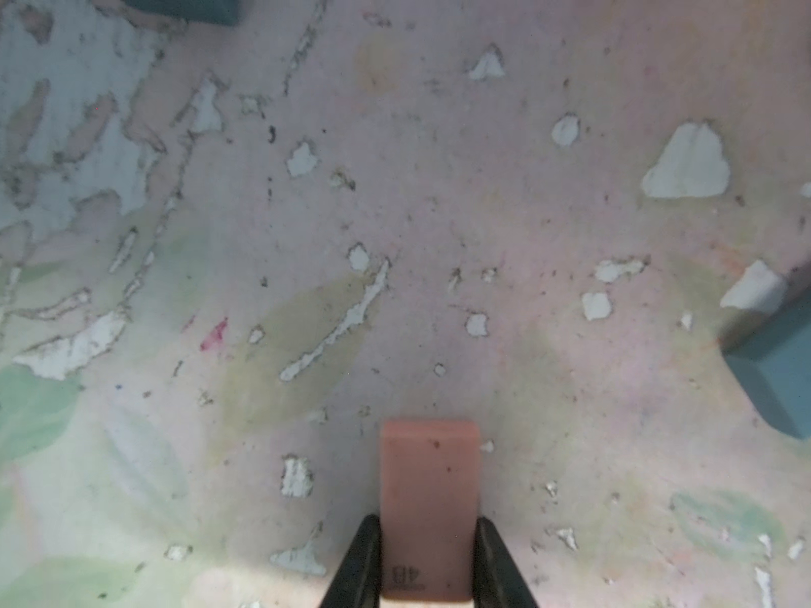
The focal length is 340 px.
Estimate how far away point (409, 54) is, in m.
0.077
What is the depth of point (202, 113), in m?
0.079
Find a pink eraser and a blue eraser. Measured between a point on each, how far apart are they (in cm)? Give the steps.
Pink eraser: at (430, 450), depth ≈ 8.5 cm
Blue eraser: at (799, 374), depth ≈ 7.9 cm
Gap in the image plane ≈ 8.8 cm
Depth gap = 8.5 − 7.9 = 0.6 cm
Distance = √(gap in the image plane² + depth gap²) = √(8.8² + 0.6²) = 8.8 cm
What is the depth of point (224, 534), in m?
0.095
